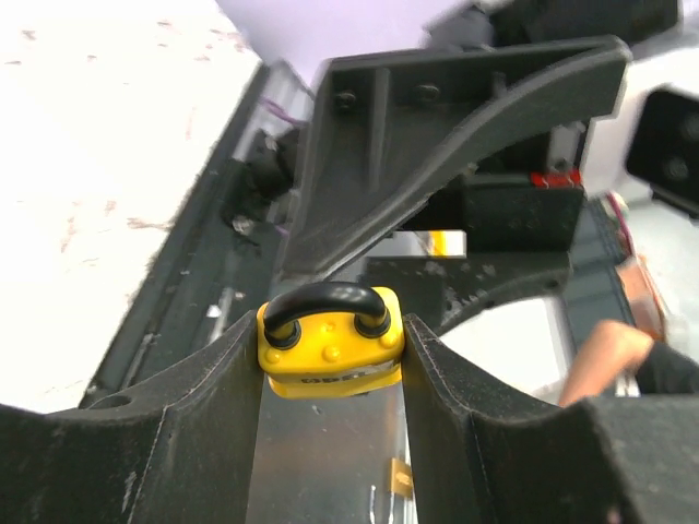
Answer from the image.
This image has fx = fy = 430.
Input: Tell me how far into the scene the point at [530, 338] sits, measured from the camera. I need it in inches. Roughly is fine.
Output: 80
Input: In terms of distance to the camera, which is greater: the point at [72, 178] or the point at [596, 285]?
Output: point at [596, 285]
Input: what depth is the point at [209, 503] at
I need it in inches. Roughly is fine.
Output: 3
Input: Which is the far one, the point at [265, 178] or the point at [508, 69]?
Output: point at [265, 178]
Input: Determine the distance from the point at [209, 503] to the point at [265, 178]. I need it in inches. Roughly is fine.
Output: 21
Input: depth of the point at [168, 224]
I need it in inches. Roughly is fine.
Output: 19
